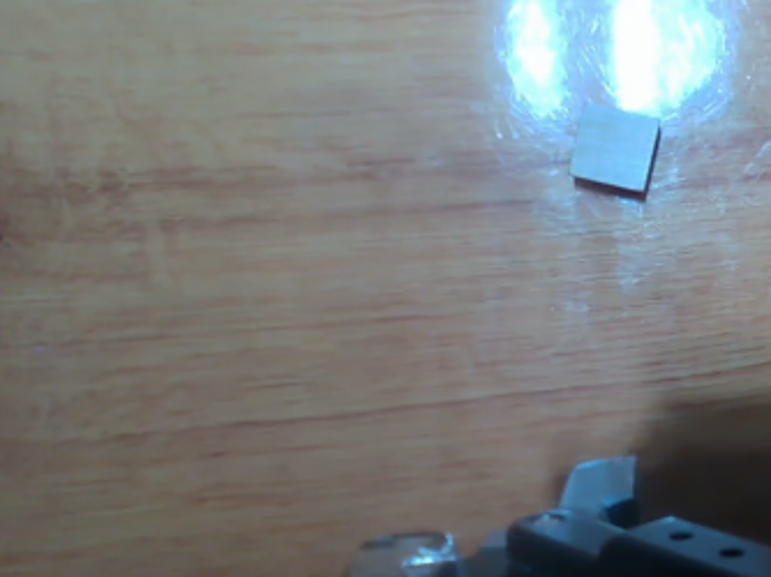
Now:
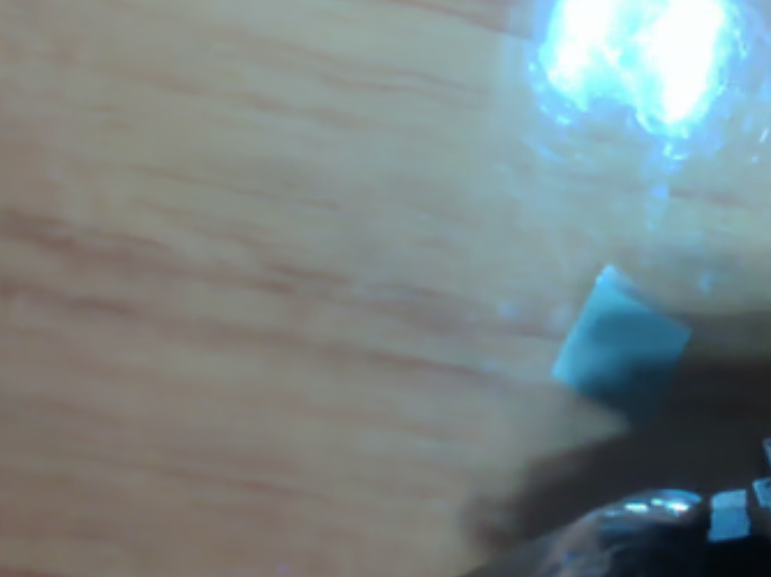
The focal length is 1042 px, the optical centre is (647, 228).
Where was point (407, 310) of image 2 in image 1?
[458, 169]
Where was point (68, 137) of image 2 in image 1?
[187, 107]
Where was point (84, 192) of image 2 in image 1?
[208, 143]
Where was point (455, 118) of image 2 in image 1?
[457, 24]
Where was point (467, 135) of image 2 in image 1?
[468, 33]
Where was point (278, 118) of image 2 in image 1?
[332, 56]
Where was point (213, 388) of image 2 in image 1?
[336, 259]
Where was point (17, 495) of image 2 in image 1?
[215, 371]
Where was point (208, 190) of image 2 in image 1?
[296, 119]
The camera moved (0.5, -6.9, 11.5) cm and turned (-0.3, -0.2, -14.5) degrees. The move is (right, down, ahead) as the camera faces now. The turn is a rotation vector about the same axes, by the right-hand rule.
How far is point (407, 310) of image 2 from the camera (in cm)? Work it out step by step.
Same point in image 1: (458, 169)
Lens distortion: small
Corrected for the turn = (458, 169) rotated by (0.3, 0.2, 14.5) degrees = (483, 119)
Parallax in y = 119 − 310 = -191 px
Pixels from centre = 119 − 228 = -109 px
Depth = (focal length × move down − pixels from centre × move ahead) ÷ parallax = (1042 × (-6.9) − (-109) × 11.5) ÷ (-191) = (-7189.8 − (-1253.5)) ÷ (-191) = -5936.3 ÷ (-191) = 31.1 cm
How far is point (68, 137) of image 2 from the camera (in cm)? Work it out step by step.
Same point in image 1: (187, 107)
Lens distortion: small
Corrected for the turn = (187, 107) rotated by (0.3, 0.2, 14.5) degrees = (236, -9)
Parallax in x = 236 − 68 = 168 px
Pixels from centre = 236 − 647 = -411 px
Depth = (focal length × move right − pixels from centre × move ahead) ÷ parallax = (1042 × 0.5 − (-411) × 11.5) ÷ 168 = (521 − (-4726.5)) ÷ 168 = 5247.5 ÷ 168 = 31.2 cm
